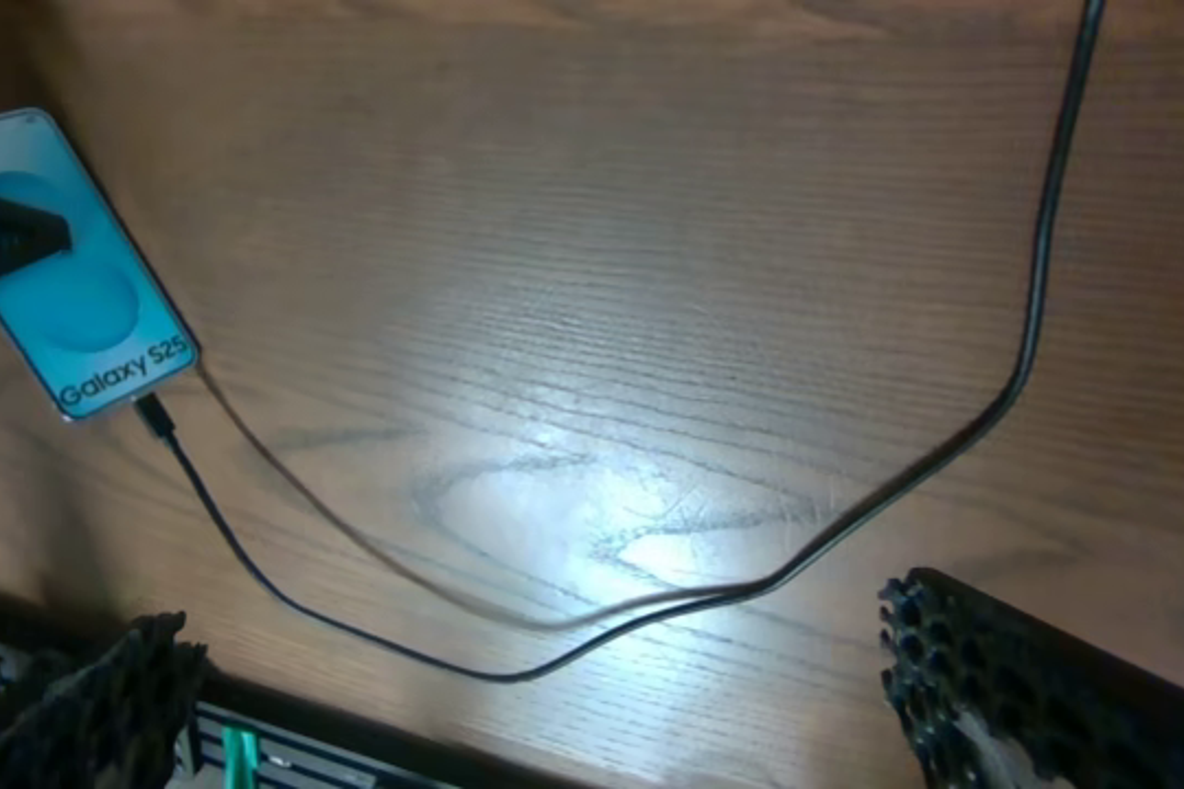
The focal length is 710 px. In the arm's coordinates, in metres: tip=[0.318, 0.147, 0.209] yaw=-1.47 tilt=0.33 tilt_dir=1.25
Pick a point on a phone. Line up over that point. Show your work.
Phone: pixel (84, 310)
Where the gripper would land: (670, 330)
Offset right in the image ≈ -0.274 m
Offset up in the image ≈ -0.001 m
Image right, in the arm's axes = (cos(yaw), sin(yaw)) = (cos(-1.47), sin(-1.47)) = (0.101, -0.995)
Image up, in the arm's axes = (-sin(yaw), cos(yaw)) = (0.995, 0.101)
Move = offset right * image right + offset up * image up = -0.274 * (0.101, -0.995) + (-0.001) * (0.995, 0.101) = (-0.029, 0.273) m
Goal = tip + move = (0.318, 0.147) + (-0.029, 0.273) = (0.289, 0.420) m
Distance to move = sqrt((-0.029)^2 + 0.273^2) = 0.275 m
Already lined up (within 0.02 m)? 0.275 >= 0.02, so no
